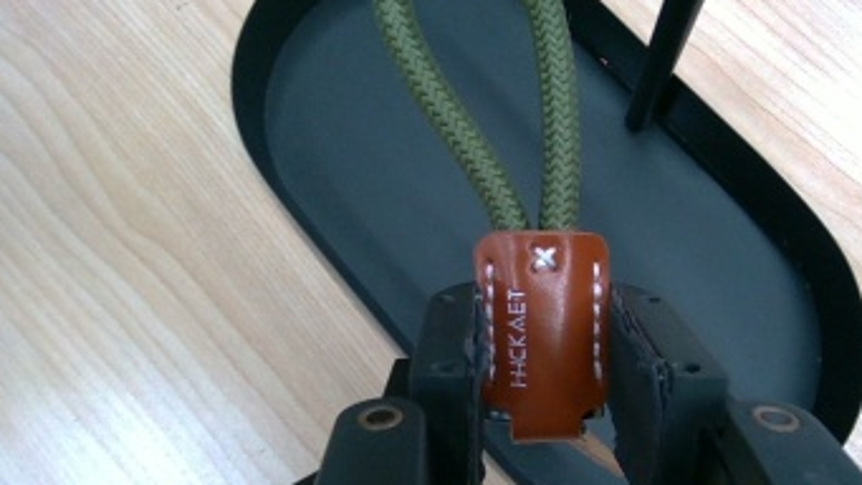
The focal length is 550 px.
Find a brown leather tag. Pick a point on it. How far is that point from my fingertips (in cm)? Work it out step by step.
Where the fingertips would meet: pixel (540, 329), depth ≈ 11.2 cm
Brown leather tag: pixel (539, 314), depth ≈ 8.5 cm
Ahead = object depth - fingertip depth = 8.5 - 11.2 = -2.7 cm
Right of the fingertips ≈ -0.2 cm
Down from the fingertips ≈ -0.4 cm
Distance = √(ahead² + right² + down²) = √((-2.7)² + (-0.2)² + (-0.4)²) = 2.7 cm
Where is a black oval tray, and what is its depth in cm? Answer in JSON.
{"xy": [345, 173], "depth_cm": 25.0}
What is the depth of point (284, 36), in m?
0.257
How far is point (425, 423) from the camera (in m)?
0.067
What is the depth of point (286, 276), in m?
0.242
